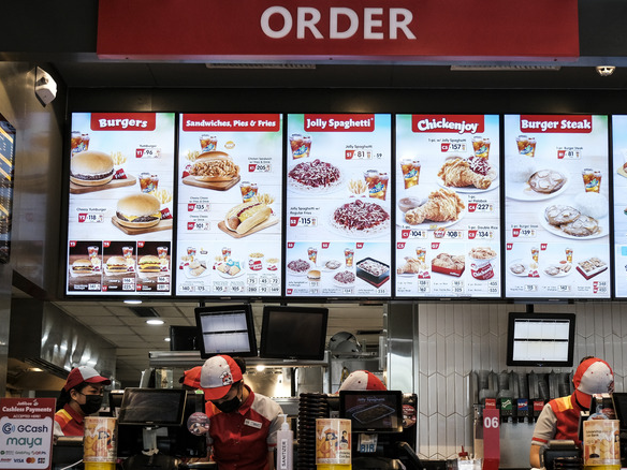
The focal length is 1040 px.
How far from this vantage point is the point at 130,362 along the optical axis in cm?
1774

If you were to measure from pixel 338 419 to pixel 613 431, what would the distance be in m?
1.17

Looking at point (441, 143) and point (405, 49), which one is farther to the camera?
point (441, 143)

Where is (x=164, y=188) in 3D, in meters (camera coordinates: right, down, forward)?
(-1.20, -0.38, 8.42)

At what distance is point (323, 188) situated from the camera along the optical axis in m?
8.40

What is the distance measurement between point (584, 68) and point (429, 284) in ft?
6.91

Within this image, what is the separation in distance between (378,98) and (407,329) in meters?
1.95

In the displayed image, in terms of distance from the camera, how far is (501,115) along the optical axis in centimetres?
851

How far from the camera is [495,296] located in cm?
823

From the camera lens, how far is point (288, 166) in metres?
8.42

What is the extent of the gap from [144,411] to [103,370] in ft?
32.8

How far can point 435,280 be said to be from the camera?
8.24m

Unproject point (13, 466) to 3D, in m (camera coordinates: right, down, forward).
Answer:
(-1.34, 1.04, 4.70)

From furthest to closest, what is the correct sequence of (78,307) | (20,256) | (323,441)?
(78,307)
(20,256)
(323,441)

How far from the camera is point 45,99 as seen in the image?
7.50 m

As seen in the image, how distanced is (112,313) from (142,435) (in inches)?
301

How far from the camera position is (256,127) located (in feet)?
28.0

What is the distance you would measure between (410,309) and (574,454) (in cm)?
412

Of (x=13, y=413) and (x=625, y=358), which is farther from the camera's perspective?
(x=625, y=358)

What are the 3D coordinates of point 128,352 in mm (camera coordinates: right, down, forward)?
(-2894, 1838, 16361)

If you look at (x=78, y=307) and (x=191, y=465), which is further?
(x=78, y=307)

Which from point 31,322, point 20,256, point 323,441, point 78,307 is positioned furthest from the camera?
point 78,307

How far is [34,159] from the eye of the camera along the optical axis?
7.82 meters
